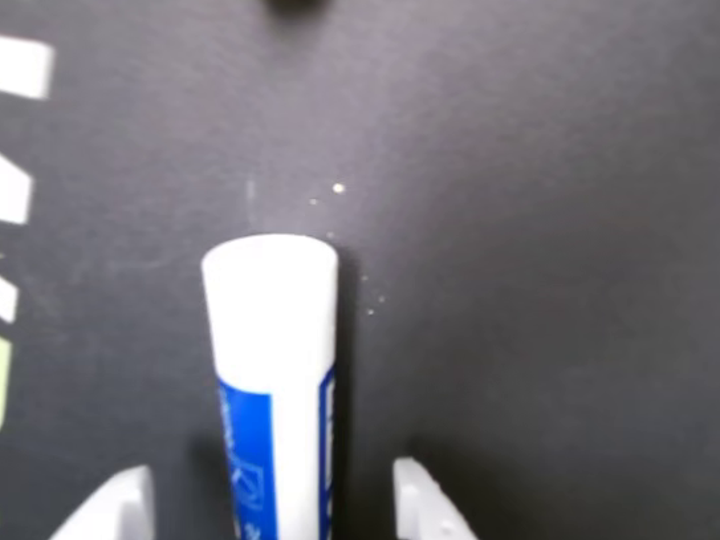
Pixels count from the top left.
What's the distance to the spot at pixel (375,121) from the camera position in millimetres? Use a full sentence.
Answer: The camera depth at the spot at pixel (375,121) is 65 mm.
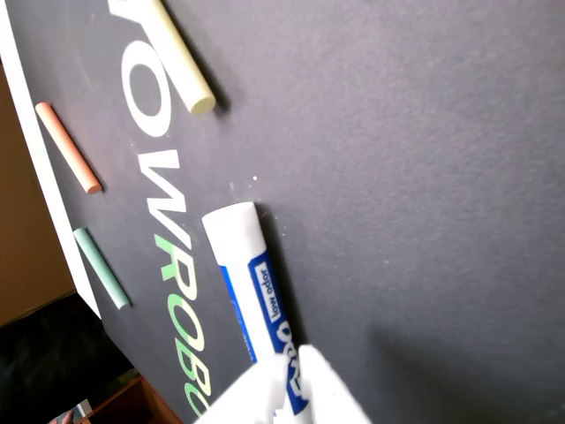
What's the distance to the spot at pixel (33,39) from the camera position in millimetres? Use a full sentence.
Answer: The camera depth at the spot at pixel (33,39) is 199 mm.
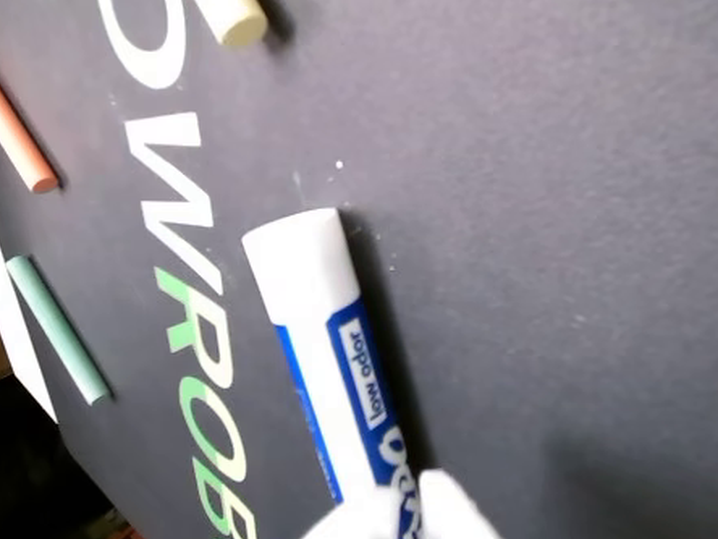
What's the distance to the spot at pixel (175,29) from the camera position in millimetres? Use a full sentence.
Answer: The camera depth at the spot at pixel (175,29) is 123 mm.
